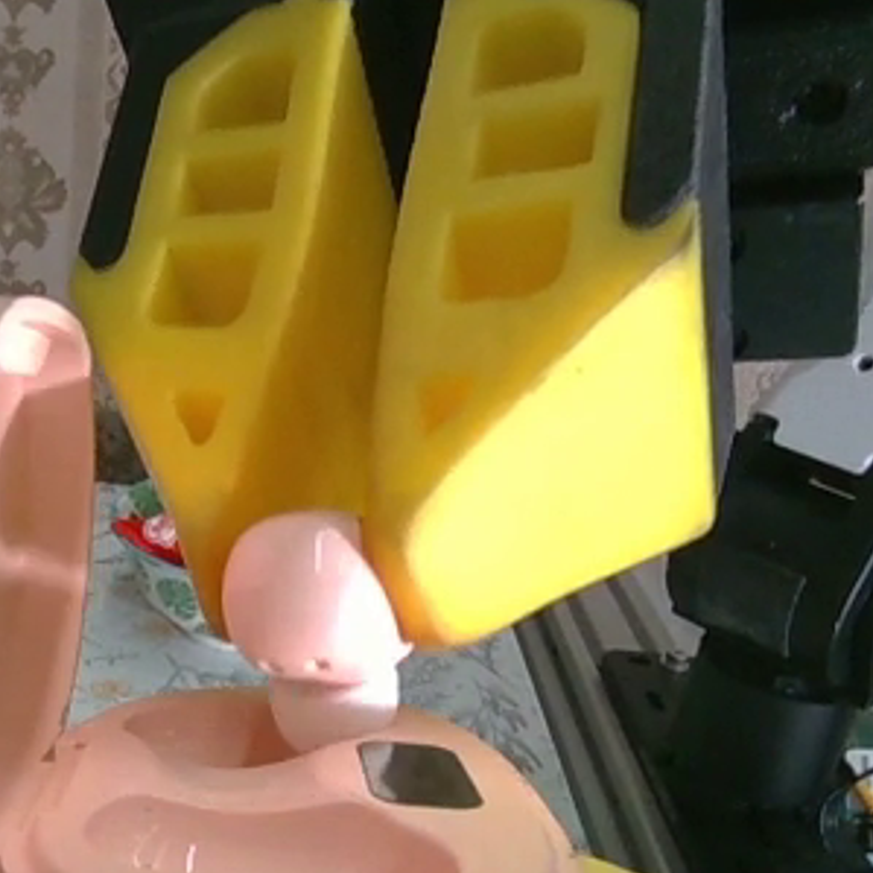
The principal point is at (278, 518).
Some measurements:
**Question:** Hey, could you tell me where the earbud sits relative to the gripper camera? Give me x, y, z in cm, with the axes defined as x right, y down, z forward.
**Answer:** (0.3, 0.7, 8.9)

